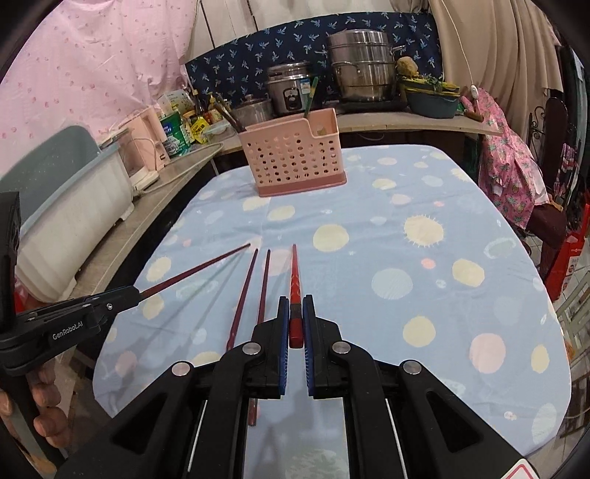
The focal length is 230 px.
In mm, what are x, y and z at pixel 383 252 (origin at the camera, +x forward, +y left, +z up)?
(284, -113, -7)

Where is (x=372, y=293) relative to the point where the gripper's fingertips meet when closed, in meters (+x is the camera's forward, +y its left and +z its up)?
(0.116, -0.085, -0.016)

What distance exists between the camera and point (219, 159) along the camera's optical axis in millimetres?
826

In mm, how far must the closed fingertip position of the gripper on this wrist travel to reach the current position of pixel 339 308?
127

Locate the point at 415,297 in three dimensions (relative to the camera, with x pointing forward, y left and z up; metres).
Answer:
(0.226, -0.132, -0.056)

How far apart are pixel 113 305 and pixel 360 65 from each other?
96.2 centimetres

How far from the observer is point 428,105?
0.62m

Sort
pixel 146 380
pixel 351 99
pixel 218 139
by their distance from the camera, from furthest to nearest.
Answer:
pixel 218 139 > pixel 351 99 > pixel 146 380

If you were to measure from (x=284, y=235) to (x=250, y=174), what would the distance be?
0.31 metres

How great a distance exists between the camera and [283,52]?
0.88 metres

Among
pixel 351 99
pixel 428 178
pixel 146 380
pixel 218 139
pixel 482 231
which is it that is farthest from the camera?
pixel 218 139

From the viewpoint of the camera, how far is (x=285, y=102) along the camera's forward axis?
0.86 metres

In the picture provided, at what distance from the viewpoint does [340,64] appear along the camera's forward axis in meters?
0.67

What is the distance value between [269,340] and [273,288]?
205 mm

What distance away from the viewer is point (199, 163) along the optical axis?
1.884 feet

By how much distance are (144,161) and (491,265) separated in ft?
3.08

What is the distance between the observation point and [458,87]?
0.53 m

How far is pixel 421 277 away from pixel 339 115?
78.7 centimetres

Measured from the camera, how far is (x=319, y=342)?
0.08m

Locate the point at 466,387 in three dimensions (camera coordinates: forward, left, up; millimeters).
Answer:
(137, -157, -130)

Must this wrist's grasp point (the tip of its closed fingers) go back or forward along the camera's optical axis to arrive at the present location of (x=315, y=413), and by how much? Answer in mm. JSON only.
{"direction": "forward", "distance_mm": 36}

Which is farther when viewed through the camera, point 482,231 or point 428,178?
point 428,178

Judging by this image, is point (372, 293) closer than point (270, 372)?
No

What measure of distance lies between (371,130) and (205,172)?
0.57 meters

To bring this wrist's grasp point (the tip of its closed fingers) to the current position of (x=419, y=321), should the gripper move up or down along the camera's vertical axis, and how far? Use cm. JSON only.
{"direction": "down", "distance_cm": 4.0}

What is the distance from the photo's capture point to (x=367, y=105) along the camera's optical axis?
749 mm

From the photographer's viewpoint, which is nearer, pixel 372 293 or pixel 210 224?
pixel 372 293
